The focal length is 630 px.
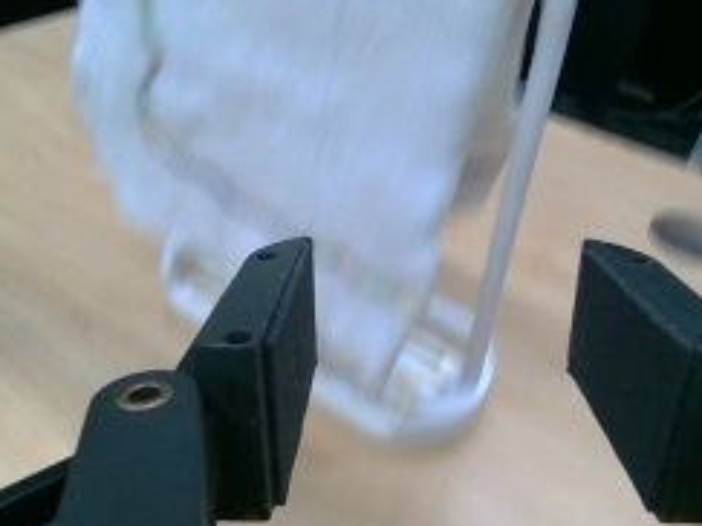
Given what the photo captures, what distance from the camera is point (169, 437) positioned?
64 mm

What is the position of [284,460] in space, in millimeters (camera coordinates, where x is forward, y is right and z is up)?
(82, -8, -26)

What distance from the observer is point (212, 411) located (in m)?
0.076

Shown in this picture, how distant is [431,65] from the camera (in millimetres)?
162

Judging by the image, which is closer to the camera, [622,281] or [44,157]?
[622,281]

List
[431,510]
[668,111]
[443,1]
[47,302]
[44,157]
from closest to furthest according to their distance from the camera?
1. [443,1]
2. [431,510]
3. [47,302]
4. [44,157]
5. [668,111]

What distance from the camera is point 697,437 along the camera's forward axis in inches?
2.76

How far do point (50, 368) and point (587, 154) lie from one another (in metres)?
0.362

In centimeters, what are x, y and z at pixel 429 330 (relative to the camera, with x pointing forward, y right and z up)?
(29.2, 3.7, -3.2)

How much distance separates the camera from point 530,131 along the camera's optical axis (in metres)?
0.169

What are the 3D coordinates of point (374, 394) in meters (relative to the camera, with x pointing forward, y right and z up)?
(0.255, 0.010, -0.053)

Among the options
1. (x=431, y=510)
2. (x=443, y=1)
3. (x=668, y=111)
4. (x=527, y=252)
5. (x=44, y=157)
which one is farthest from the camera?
(x=668, y=111)

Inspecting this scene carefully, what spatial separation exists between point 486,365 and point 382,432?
51mm

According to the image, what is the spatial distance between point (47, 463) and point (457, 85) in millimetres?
206

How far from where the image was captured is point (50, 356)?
0.285 meters

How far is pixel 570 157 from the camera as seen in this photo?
437 mm

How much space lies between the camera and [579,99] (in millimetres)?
1653

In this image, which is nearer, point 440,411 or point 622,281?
point 622,281

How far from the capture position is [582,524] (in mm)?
230

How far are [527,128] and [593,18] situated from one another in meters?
1.638

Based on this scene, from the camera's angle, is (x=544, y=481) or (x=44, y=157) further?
(x=44, y=157)

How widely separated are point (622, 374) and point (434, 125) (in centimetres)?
10.1

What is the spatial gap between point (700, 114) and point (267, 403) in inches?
79.43
